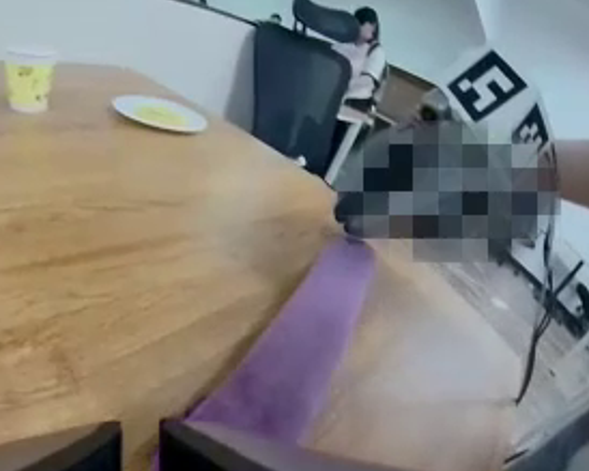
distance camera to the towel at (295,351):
20 centimeters
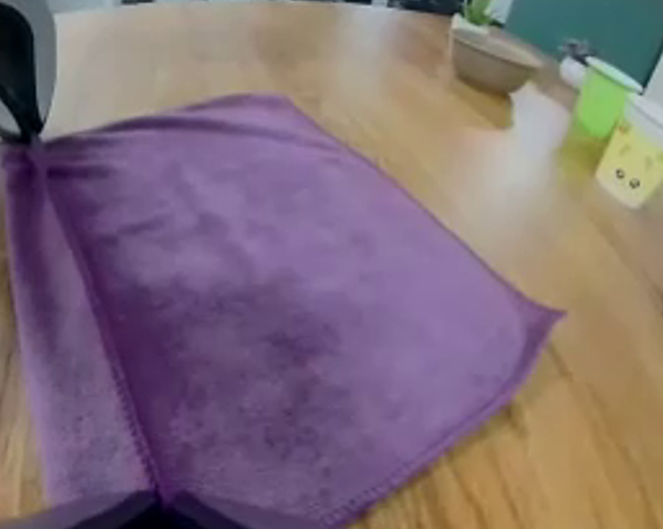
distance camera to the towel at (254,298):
18 centimeters
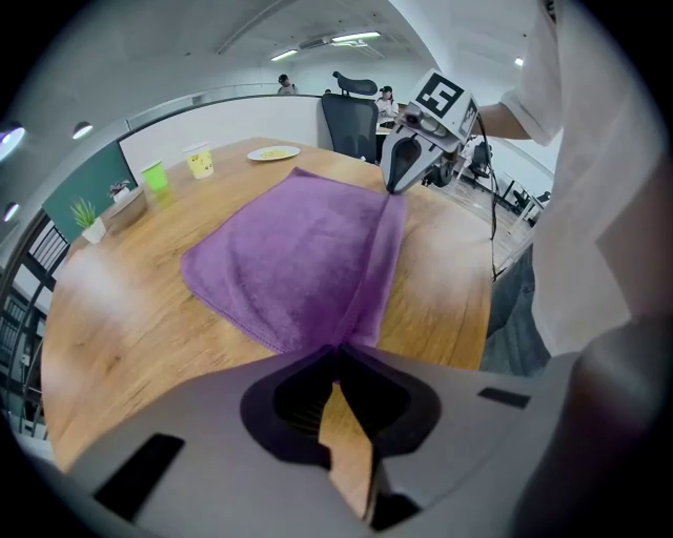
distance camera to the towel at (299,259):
17 centimeters
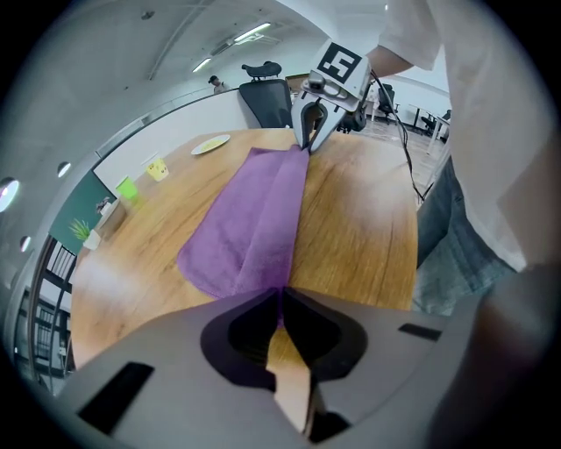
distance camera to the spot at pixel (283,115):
100 centimeters
